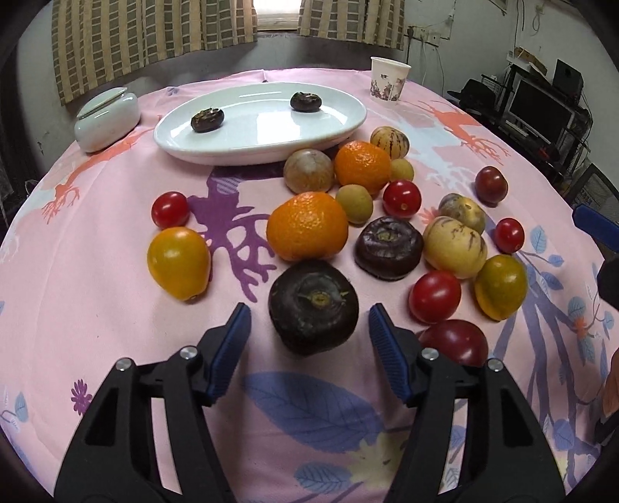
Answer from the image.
With image x growing to the right, if the target is the dark chestnut near 209,119 and the gripper is at the dark fruit near 312,301, is the error (target x minus gripper x) negative or positive? -> Negative.
If the dark fruit near 312,301 is dragged toward the dark chestnut near 209,119, which side of the dark fruit near 312,301 leads, left or right? -> Left.
If a background remover erased everything farther away than the nearer of the dark fruit near 312,301 and the paper cup near 390,74, would the dark fruit near 312,301 be erased? -> No.
If a depth cutoff kept only the closer of the dark chestnut near 209,119 and the dark fruit near 312,301, would the dark chestnut near 209,119 be cut out? -> Yes.
